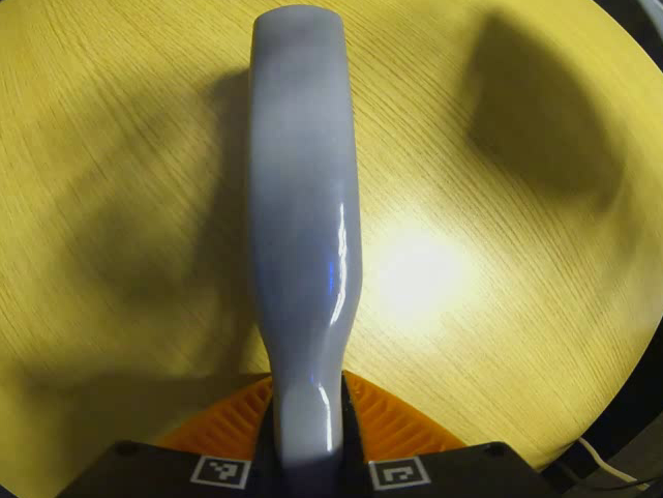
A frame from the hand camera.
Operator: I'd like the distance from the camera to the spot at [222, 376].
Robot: 13.0 cm
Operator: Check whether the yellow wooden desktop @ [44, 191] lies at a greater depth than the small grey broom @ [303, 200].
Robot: Yes
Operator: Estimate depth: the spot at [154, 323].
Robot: 12.5 cm
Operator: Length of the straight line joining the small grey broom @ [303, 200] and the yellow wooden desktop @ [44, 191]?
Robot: 13.3 cm
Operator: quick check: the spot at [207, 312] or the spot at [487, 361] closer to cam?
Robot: The spot at [207, 312]
